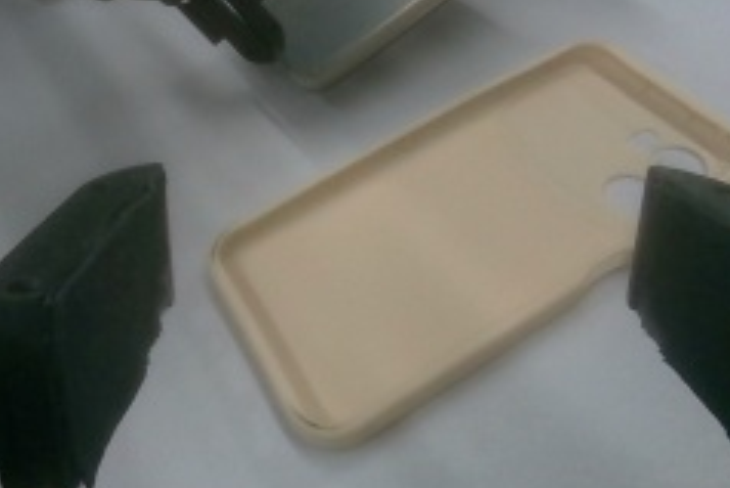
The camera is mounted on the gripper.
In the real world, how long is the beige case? Around 17.1 centimeters long.
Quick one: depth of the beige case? Estimated at 21.6 centimeters.
